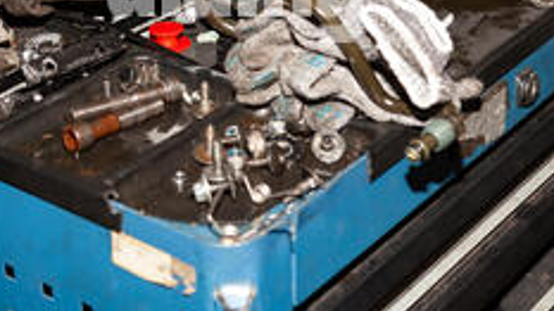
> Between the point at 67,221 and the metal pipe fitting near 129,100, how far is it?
Close to 13 centimeters.
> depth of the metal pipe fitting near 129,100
Roughly 167 centimeters.
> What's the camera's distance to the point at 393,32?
Close to 161 centimeters.
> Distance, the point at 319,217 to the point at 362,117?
Estimated: 13 centimeters.
